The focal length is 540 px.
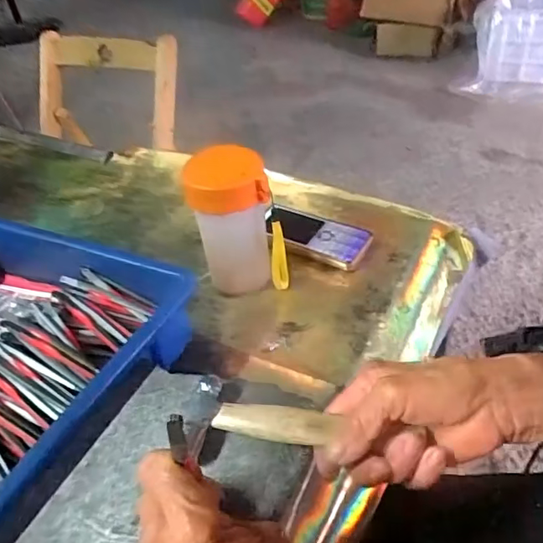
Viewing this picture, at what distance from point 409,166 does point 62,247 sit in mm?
1367

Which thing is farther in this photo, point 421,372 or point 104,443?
point 104,443

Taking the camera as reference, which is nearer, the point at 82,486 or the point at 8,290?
the point at 82,486

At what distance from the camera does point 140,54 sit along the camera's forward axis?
111.4 cm

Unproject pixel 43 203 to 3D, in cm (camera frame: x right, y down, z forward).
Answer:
(-27.7, -8.3, 66.1)

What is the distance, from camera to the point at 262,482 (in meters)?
0.328

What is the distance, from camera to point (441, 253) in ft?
1.869

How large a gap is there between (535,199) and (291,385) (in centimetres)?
130.9

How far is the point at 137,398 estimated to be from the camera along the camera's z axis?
1.251 ft

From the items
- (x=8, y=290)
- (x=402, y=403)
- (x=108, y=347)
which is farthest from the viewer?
(x=8, y=290)

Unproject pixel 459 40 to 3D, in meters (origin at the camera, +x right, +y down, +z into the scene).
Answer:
(0.805, -0.987, 2.327)

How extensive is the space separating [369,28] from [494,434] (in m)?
2.274

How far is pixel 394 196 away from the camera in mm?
1622

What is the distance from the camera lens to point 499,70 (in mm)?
1964

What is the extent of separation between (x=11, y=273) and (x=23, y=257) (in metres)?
0.043

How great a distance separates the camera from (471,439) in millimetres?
300

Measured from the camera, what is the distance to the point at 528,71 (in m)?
1.947

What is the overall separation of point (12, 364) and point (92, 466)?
0.114m

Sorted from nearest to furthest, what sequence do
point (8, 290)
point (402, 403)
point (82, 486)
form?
point (402, 403)
point (82, 486)
point (8, 290)

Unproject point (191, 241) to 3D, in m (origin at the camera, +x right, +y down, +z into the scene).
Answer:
(-0.088, -0.033, 0.600)

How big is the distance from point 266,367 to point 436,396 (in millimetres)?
198

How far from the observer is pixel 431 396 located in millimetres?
294

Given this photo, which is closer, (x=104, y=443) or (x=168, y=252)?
(x=104, y=443)
